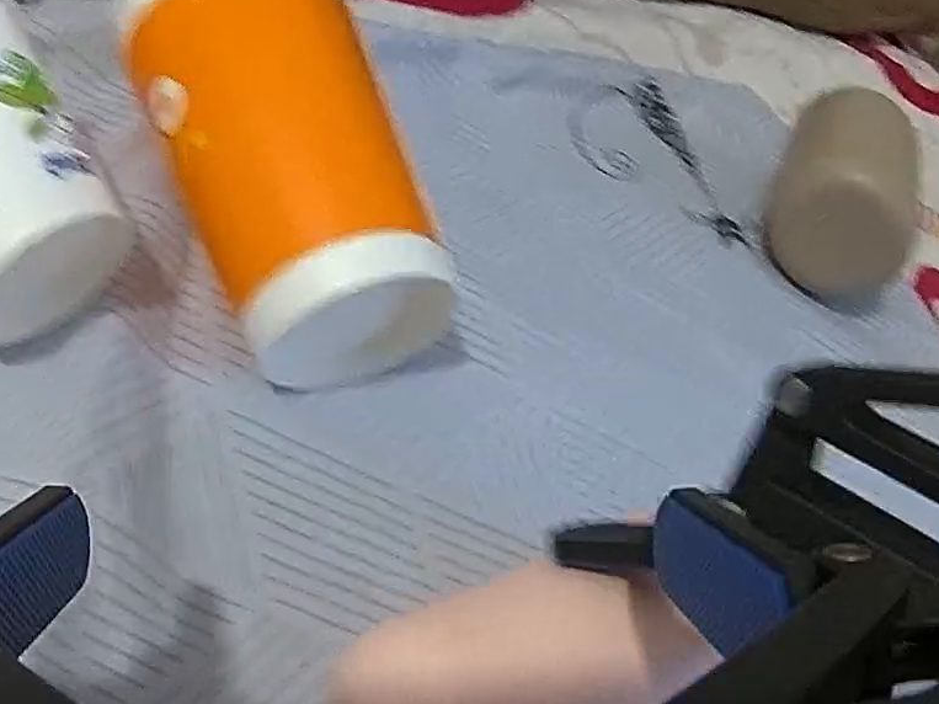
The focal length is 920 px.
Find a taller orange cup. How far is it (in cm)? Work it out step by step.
Location: (239, 36)
Edges: (181, 189), (388, 112)
Apparent span = √((388 − 181)² + (189 − 112)²) = 221 px
Physical span ≈ 6.5 cm
Distance = focal length × physical span ÷ apparent span = 920 × 6.5 ÷ 221 = 27.1 cm
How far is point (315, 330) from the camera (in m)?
0.242
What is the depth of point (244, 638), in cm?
21.4
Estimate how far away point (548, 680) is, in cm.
17.4
